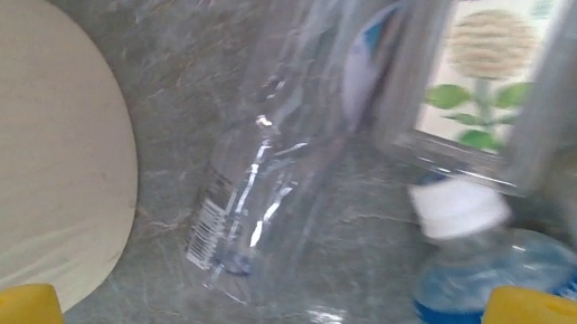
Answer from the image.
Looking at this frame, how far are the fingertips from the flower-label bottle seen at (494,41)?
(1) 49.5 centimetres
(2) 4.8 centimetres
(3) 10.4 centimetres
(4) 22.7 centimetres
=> 3
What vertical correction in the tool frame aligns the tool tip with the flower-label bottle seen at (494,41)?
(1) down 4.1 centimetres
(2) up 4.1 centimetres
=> 2
